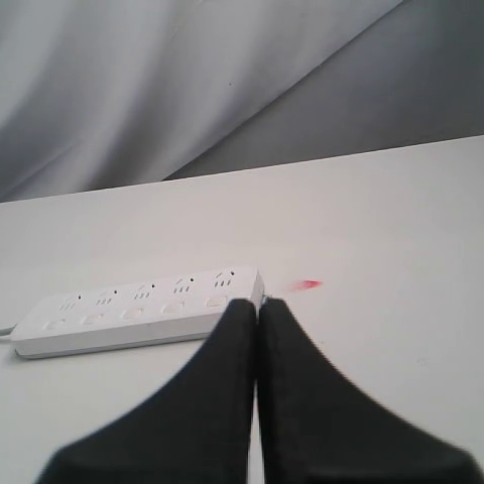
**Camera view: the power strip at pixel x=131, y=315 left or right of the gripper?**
Left, that's it.

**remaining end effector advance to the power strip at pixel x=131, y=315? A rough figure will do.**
Roughly 29 centimeters ahead of the tips.

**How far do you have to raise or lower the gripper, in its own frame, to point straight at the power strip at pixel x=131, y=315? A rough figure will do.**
Move 16 centimeters down.

